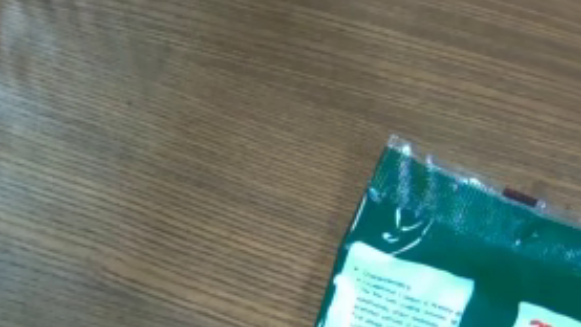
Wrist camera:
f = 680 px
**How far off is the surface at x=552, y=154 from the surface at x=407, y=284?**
88 mm

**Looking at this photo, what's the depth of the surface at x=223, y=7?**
296 mm

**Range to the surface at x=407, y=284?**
272 mm

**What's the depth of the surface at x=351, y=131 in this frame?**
293 mm

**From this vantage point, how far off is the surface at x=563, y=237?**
287 mm

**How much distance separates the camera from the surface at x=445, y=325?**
270 mm

